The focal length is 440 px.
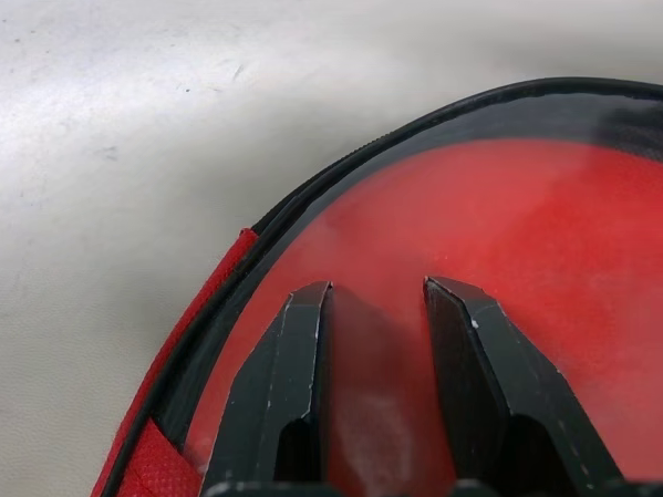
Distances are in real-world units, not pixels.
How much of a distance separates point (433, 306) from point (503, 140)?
0.215 ft

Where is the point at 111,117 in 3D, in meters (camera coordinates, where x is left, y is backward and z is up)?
(0.081, -0.158, 0.048)

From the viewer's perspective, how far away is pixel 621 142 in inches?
5.35

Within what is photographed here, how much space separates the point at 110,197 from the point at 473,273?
111mm

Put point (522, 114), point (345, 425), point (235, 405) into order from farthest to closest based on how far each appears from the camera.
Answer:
point (522, 114), point (345, 425), point (235, 405)

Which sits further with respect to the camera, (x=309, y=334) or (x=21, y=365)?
(x=21, y=365)

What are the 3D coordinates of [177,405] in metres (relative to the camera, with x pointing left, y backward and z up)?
(0.031, -0.086, -0.031)

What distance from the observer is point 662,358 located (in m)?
0.097

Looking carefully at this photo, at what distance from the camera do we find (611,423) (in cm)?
9.1

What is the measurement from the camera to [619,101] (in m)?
0.138

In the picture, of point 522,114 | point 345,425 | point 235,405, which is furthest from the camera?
point 522,114

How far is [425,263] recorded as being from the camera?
11.1 cm

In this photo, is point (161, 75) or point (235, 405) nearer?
point (235, 405)

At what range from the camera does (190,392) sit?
0.088 m

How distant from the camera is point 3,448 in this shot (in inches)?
3.60

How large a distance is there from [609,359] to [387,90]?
113mm

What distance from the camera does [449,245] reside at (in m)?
0.114

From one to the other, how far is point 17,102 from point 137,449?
0.496 feet

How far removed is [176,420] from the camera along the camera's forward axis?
85 mm

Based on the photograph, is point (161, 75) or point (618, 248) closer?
point (618, 248)

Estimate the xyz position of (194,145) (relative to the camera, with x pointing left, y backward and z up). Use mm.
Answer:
(47, -150, 35)

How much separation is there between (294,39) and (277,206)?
0.096 metres

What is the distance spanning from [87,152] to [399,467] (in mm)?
139
